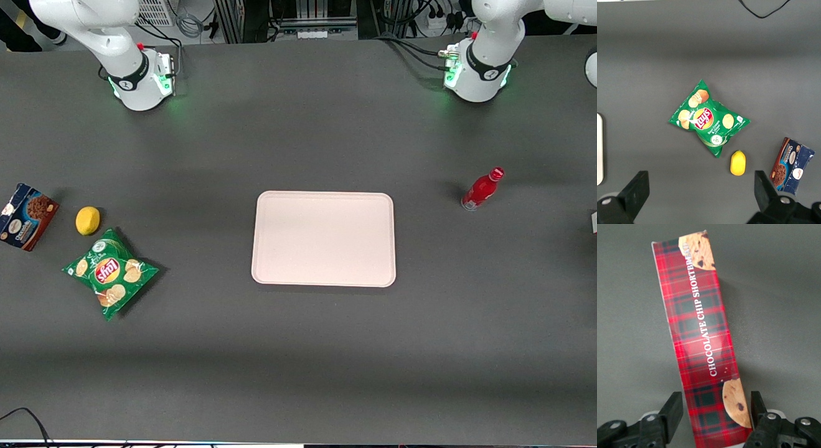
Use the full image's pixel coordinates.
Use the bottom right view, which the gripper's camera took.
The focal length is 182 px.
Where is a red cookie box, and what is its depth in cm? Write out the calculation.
Position in the image: (700, 336)
Edges: (673, 348), (730, 335)
Size in pixels = √((730 - 673)² + (348 - 335)²) = 58 px
Actual size ≈ 3.8 cm
Depth = focal length · actual size / size in pixels = 182 · 3.8 / 58 = 11.9 cm
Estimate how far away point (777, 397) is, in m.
0.198
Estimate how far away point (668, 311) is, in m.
0.122
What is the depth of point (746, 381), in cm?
20.1
